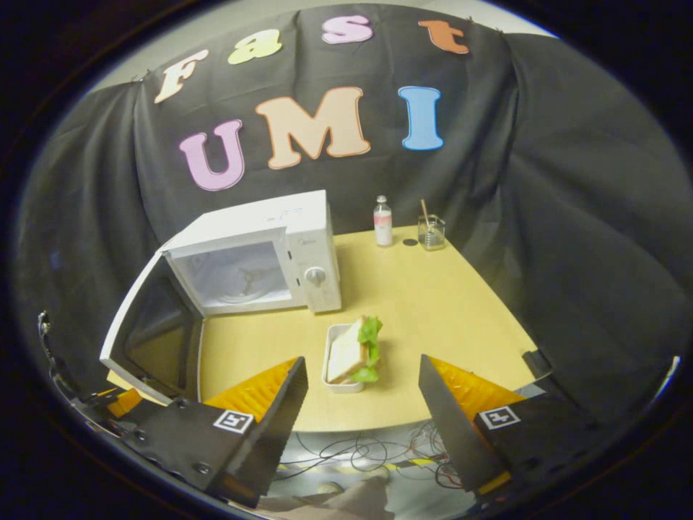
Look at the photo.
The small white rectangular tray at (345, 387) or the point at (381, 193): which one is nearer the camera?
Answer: the small white rectangular tray at (345, 387)
